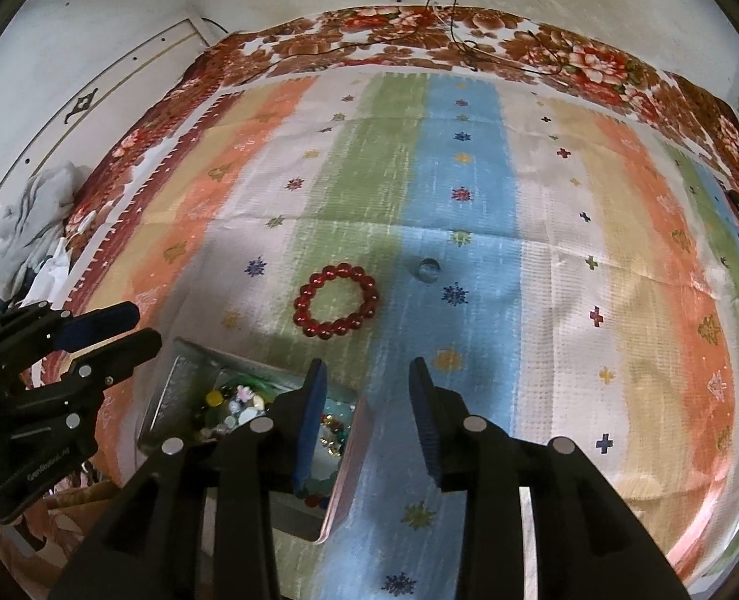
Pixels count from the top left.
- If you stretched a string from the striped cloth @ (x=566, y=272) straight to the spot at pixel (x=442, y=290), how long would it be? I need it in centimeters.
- About 12.5 cm
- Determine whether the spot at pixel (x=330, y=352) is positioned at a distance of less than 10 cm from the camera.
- No
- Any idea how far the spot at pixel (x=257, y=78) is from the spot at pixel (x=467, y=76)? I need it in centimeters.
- About 48.9 cm
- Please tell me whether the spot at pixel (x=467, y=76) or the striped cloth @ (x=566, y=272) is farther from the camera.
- The spot at pixel (x=467, y=76)
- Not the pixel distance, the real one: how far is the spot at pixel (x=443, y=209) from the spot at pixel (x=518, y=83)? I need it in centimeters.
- About 42.0 cm
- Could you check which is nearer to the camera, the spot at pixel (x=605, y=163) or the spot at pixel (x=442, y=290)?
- The spot at pixel (x=442, y=290)
